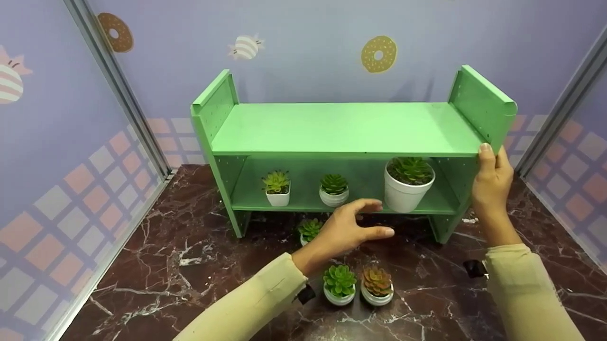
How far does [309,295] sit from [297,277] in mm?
77

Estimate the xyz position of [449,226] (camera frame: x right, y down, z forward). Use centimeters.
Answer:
(31.6, 11.3, 55.0)

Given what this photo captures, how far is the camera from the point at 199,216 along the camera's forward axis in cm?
69.3

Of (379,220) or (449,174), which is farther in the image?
(379,220)

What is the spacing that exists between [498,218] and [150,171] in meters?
0.95

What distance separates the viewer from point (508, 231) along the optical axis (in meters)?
0.39

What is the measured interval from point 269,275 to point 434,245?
435 millimetres

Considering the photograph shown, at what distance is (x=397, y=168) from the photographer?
0.47 metres

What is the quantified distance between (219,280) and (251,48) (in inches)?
22.17

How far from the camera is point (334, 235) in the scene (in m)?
0.39

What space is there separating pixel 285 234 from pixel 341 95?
0.41m

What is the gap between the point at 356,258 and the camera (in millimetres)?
580

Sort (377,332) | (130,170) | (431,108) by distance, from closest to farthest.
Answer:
(377,332) < (431,108) < (130,170)

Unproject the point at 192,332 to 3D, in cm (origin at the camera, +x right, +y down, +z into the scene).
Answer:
(-15.6, 21.5, 34.0)

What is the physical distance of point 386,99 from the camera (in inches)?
27.57

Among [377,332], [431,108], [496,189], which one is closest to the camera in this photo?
[496,189]

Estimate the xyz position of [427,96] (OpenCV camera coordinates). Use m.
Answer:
(0.340, -0.221, 0.693)

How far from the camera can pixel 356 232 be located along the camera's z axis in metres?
0.40

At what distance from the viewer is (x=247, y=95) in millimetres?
718

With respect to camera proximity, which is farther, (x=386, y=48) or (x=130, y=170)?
(x=130, y=170)

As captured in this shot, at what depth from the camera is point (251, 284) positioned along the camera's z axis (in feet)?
1.19

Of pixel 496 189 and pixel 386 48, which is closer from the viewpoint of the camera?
pixel 496 189

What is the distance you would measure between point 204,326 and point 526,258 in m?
0.47
